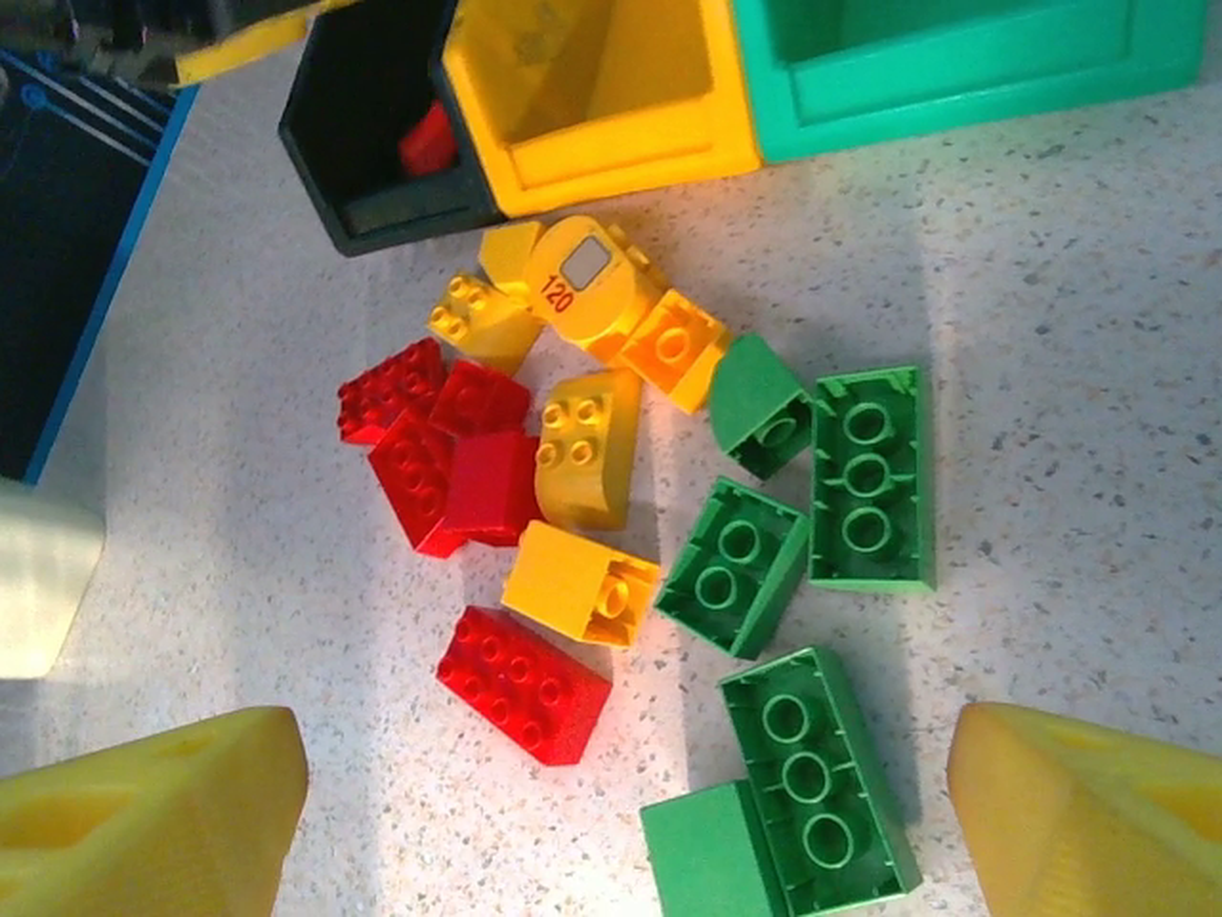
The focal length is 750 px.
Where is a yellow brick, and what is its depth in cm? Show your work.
Pixel: (569, 583)
Opposite edges: (513, 564), (644, 612)
Apparent size = sqrt((644 - 513)**2 + (612 - 564)**2) = 140 px
Actual size ~ 4.9 cm
Depth = focal length * actual size / apparent size = 750 * 4.9 / 140 = 26.3 cm
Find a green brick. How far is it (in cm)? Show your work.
Pixel: (833, 826)
Opposite edges: (756, 801), (878, 764)
Apparent size = sqrt((878 - 756)**2 + (801 - 764)**2) = 127 px
Actual size ~ 3.5 cm
Depth = focal length * actual size / apparent size = 750 * 3.5 / 127 = 20.7 cm
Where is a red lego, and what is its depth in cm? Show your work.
Pixel: (520, 682)
Opposite edges: (496, 725), (548, 644)
Apparent size = sqrt((548 - 496)**2 + (725 - 644)**2) = 96 px
Actual size ~ 3.3 cm
Depth = focal length * actual size / apparent size = 750 * 3.3 / 96 = 25.8 cm
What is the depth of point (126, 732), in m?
0.43
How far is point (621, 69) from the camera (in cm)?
35.1
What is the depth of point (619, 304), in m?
0.27
